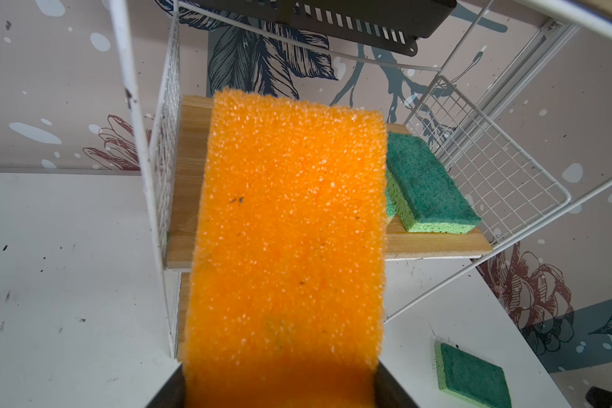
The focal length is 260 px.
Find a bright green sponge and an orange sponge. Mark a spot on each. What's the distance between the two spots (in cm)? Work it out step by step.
Bright green sponge: at (435, 210), depth: about 22.6 cm
Orange sponge: at (284, 324), depth: about 8.2 cm
Offset in the image plane: about 14.3 cm
Depth offset = 22.6 - 8.2 = 14.4 cm
Straight-line distance = sqrt(offset in the image plane^2 + depth offset^2) = sqrt(14.3^2 + 14.4^2) = 20.3 cm
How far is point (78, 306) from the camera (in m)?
0.35
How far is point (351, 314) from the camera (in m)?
0.09
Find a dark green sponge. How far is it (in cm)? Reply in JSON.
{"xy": [473, 379], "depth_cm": 42.0}
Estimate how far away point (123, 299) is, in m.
0.37
